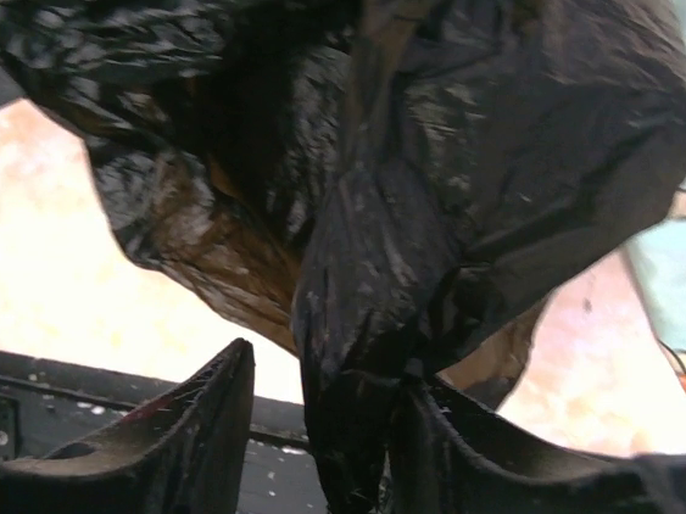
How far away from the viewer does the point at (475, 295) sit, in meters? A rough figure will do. 0.11
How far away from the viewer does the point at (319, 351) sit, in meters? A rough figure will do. 0.11
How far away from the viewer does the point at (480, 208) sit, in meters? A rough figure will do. 0.11
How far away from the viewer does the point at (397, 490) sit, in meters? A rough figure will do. 0.10
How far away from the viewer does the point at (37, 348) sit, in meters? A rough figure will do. 0.47
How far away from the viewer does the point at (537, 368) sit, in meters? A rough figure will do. 0.31
